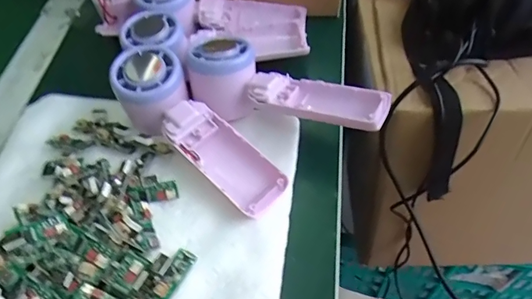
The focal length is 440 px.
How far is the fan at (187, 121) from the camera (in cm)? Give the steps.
Edge pixels: (121, 52), (263, 210)
True size ≈ 16.9 cm
Size in the image = √((263 − 121)² + (210 − 52)²) = 212 px
Depth = focal length × true size / size in the image = 440 × 16.9 / 212 = 35.1 cm
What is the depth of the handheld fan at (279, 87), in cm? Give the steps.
Edge pixels: (190, 45), (386, 116)
True size ≈ 16.5 cm
Size in the image = √((386 − 190)² + (116 − 45)²) = 208 px
Depth = focal length × true size / size in the image = 440 × 16.5 / 208 = 34.9 cm
